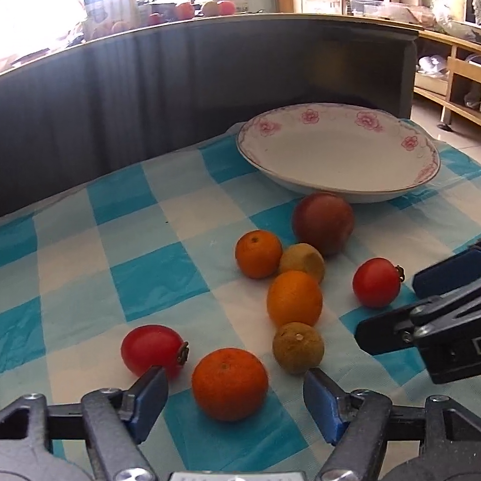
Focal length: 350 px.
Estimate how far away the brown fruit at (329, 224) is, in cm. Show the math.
True span: about 4.0 cm
Edge pixels: (297, 205), (349, 237)
Apparent span = sqrt((349 - 297)^2 + (237 - 205)^2) = 61 px
Distance from the camera = focal length * true span / apparent span = 350 * 4.0 / 61 = 23.0 cm
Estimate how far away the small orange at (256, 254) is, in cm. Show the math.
True span: about 3.0 cm
Edge pixels: (237, 264), (280, 243)
Apparent span = sqrt((280 - 237)^2 + (264 - 243)^2) = 48 px
Distance from the camera = focal length * true span / apparent span = 350 * 3.0 / 48 = 21.9 cm
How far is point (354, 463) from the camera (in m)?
0.064
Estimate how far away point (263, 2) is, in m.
2.093
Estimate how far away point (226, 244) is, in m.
0.250
